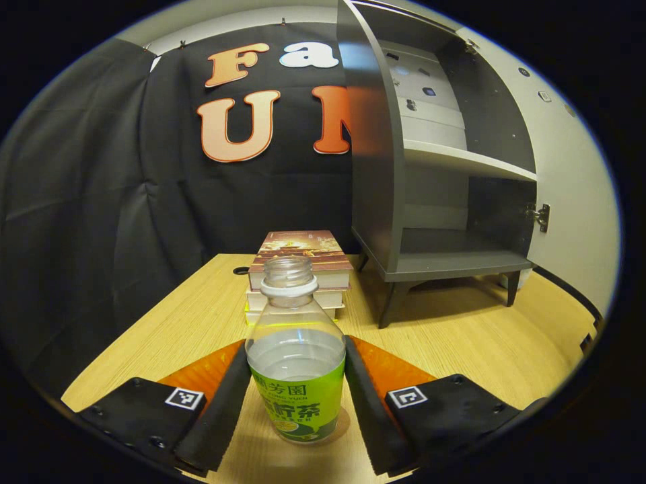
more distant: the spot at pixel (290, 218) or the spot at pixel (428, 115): The spot at pixel (290, 218).
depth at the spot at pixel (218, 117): 0.60 meters.
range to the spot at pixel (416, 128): 0.48 meters.
